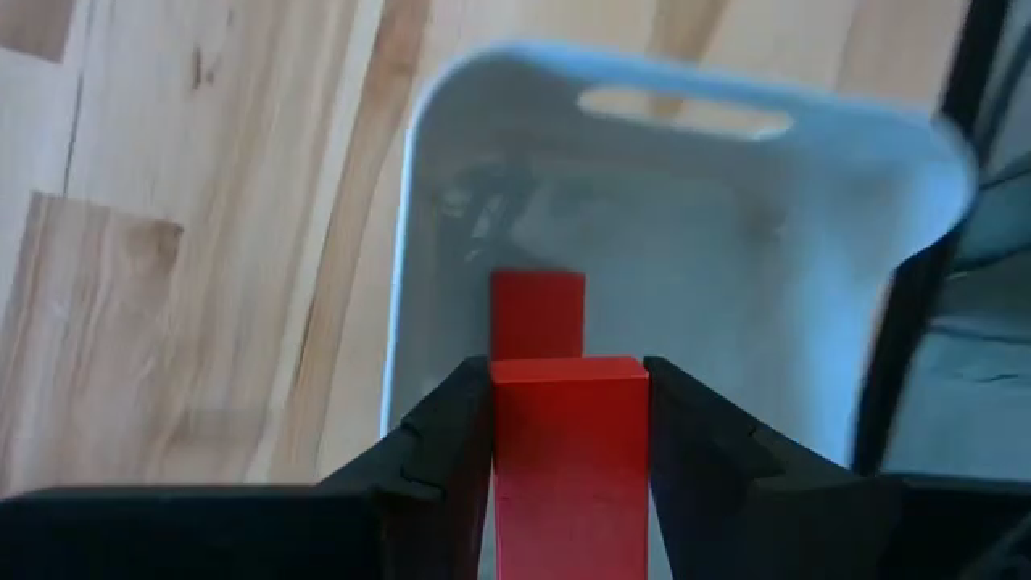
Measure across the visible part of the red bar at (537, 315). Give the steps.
Actual span ≈ 3.1 cm
Edges: (492, 315), (583, 315)
Span in pixels = 583 − 492 = 91 px
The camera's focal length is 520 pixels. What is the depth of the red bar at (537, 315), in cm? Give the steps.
Depth = focal length × actual span / span in pixels = 520 × 3.1 / 91 = 17.7 cm
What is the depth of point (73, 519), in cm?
3.4
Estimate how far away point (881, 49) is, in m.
0.22
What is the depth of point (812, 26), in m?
0.21
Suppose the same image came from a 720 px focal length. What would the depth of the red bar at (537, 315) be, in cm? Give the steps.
Depth = focal length × actual span / span in pixels = 720 × 3.1 / 91 = 24.5 cm
